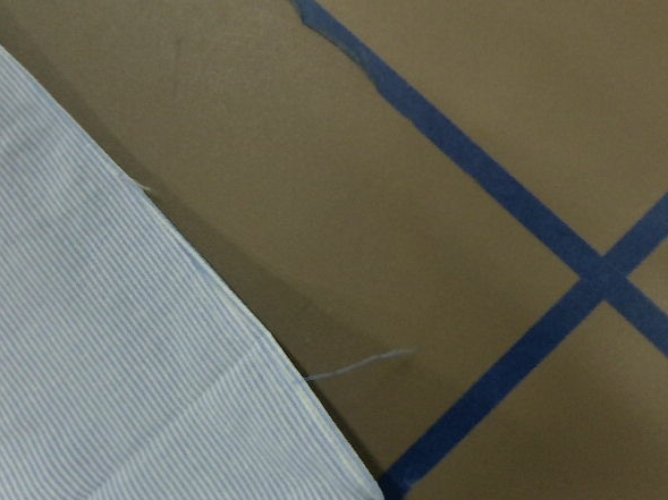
Input: I'd like the distance from the camera to the point at <292, 9>. Tell me briefly.
Output: Roughly 20.5 centimeters from the viewpoint.
Input: Find the distance between the point at <220, 221> and the camera. Tell me briefly.
Output: 20.2 centimeters, roughly.
Input: Which is at a greater distance from the camera, the point at <162, 142> or the point at <624, 215>? Tell me briefly.
Output: Probably the point at <162, 142>.
